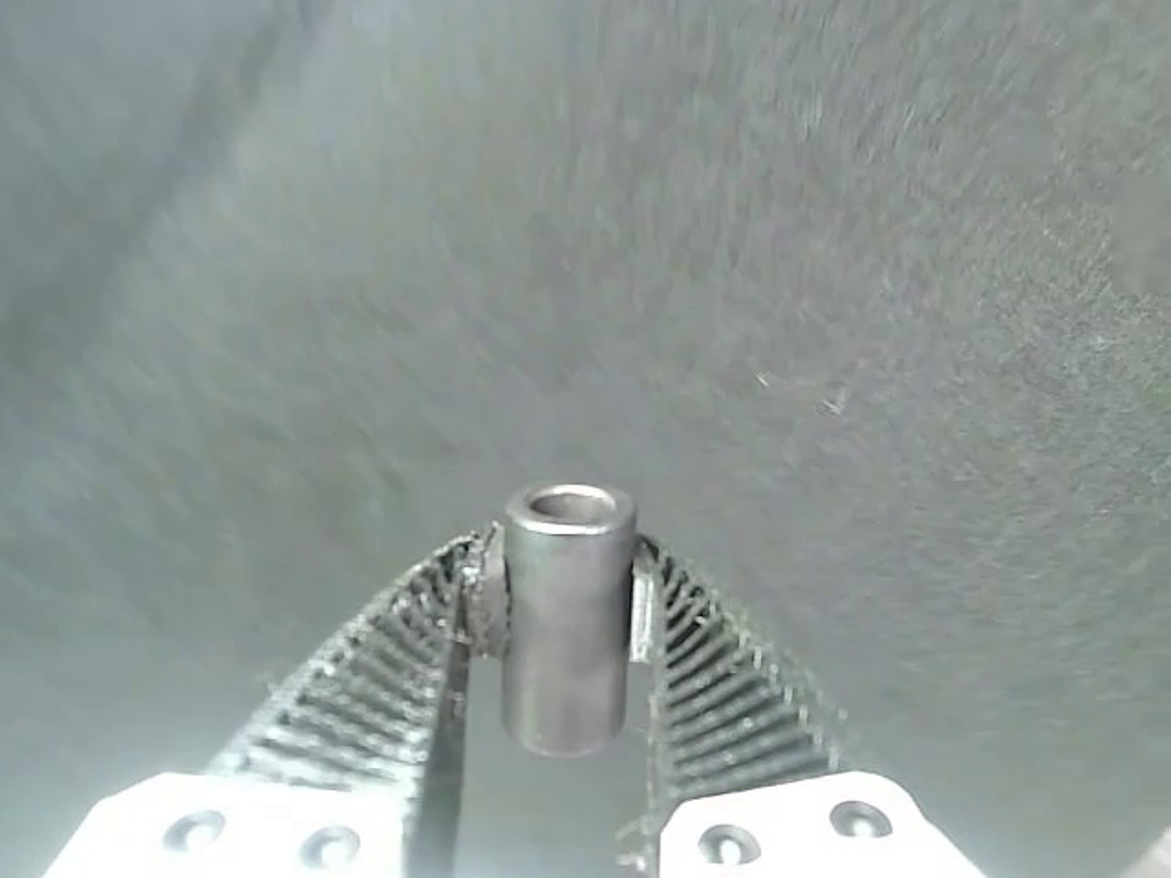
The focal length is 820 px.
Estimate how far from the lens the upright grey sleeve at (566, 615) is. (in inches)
4.8
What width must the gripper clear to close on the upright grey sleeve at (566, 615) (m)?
0.019
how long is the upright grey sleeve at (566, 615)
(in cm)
4.2
